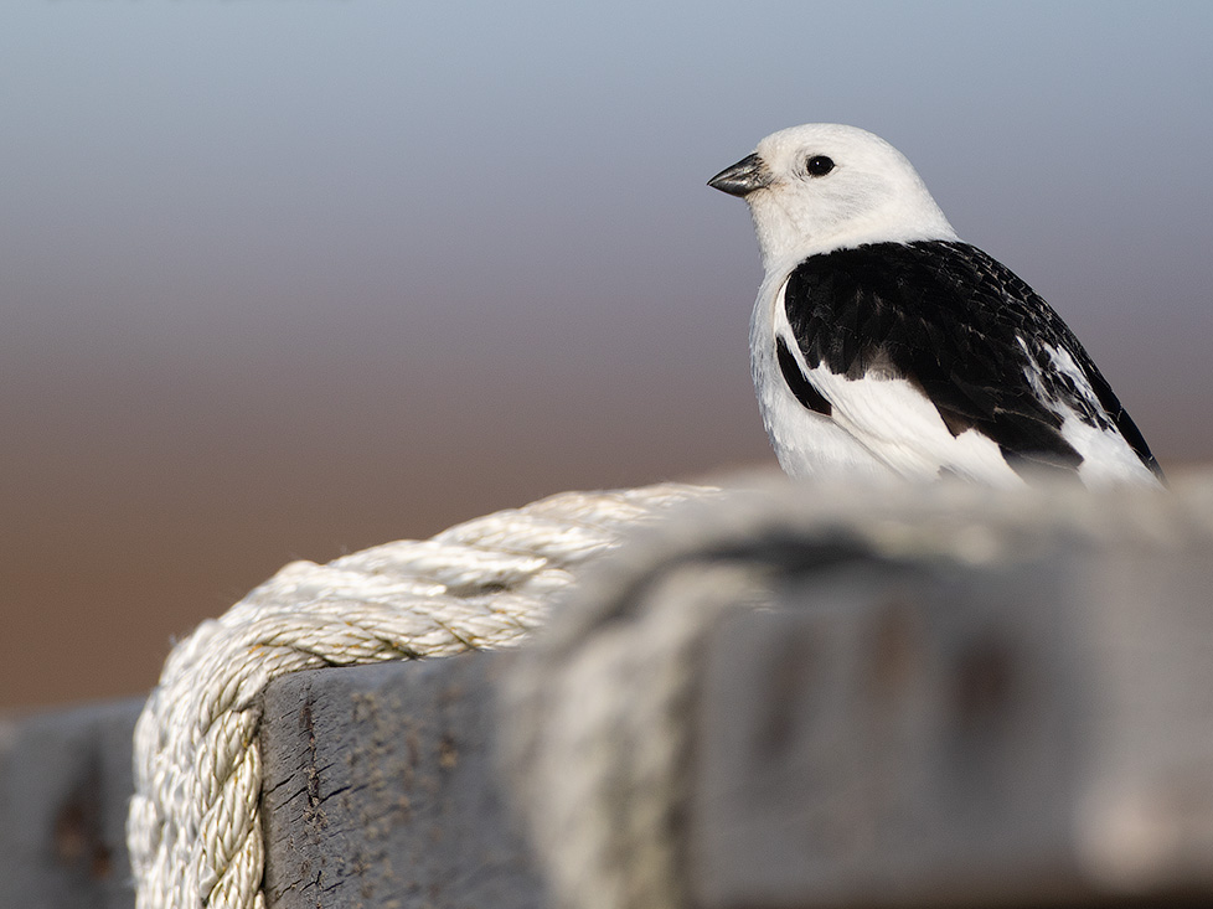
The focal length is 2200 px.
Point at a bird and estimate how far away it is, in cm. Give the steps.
Pixel: (909, 332)
Edge pixels: (724, 169), (1162, 484)
Size in pixels = √((1162 - 724)² + (484 - 169)²) = 540 px
Actual size ≈ 10.2 cm
Depth = focal length × actual size / size in pixels = 2200 × 10.2 / 540 = 41.6 cm
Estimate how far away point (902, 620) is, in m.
0.196
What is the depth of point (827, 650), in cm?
19.8
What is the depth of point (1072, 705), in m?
0.190
